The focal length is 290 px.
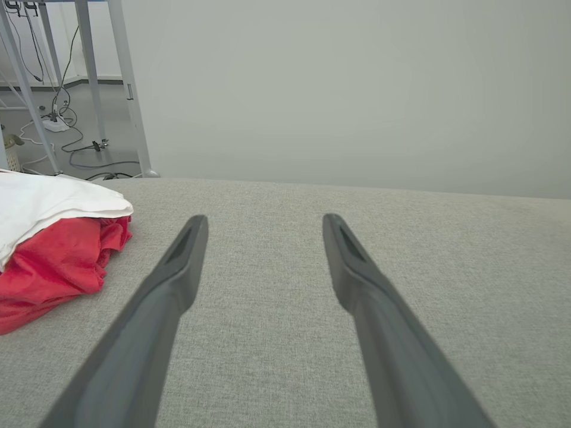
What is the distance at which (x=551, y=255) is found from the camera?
13.74 inches

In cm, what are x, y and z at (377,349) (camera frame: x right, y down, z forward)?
(2.0, 2.9, 6.6)

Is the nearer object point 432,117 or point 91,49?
point 432,117

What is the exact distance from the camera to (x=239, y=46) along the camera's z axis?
0.547 m

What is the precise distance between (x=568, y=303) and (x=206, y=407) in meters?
0.335

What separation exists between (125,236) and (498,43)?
69.1 centimetres

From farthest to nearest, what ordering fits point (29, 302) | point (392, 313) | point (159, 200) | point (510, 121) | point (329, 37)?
point (510, 121)
point (329, 37)
point (159, 200)
point (29, 302)
point (392, 313)

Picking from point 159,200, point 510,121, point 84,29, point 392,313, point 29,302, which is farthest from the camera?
point 84,29

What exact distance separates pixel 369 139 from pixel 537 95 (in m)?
0.319

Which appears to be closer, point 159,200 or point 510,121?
point 159,200

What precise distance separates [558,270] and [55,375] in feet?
1.571

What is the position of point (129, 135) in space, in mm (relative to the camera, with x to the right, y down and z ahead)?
(-907, -457, 1583)

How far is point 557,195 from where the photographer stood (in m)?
0.710

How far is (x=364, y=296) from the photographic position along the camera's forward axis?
0.076m

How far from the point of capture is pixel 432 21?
0.520 m

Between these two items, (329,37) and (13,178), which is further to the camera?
(329,37)

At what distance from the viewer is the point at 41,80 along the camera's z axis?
2.187 meters

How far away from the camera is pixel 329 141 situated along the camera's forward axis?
65.5 cm

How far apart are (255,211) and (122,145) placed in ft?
4.639

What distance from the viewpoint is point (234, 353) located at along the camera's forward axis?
22.1 centimetres

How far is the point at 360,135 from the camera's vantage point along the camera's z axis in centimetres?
64.4

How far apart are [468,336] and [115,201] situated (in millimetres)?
343

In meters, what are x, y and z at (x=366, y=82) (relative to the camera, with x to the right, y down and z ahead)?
(0.159, -0.261, 0.582)
